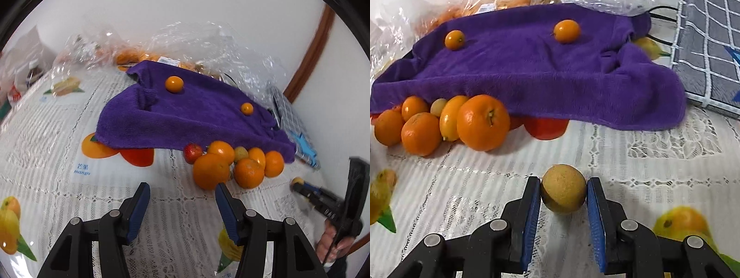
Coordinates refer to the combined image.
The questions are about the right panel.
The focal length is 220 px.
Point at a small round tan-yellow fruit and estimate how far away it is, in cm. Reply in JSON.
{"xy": [564, 189], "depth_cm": 10.8}
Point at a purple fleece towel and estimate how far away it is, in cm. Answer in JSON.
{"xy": [531, 74], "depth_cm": 16.6}
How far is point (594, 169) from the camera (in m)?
0.15
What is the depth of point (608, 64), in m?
0.21
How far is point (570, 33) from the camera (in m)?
0.25
